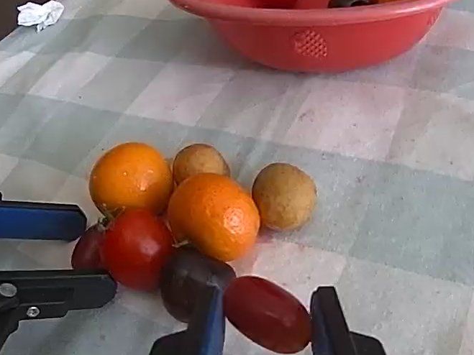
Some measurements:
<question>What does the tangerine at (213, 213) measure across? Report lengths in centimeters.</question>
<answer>About 3.7 cm.</answer>
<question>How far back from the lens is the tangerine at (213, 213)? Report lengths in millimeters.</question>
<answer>About 162 mm.</answer>
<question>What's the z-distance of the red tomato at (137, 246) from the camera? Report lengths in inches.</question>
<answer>About 6.5 in.</answer>
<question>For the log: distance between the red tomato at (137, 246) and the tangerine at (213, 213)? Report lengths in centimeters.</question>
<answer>About 3.3 cm.</answer>
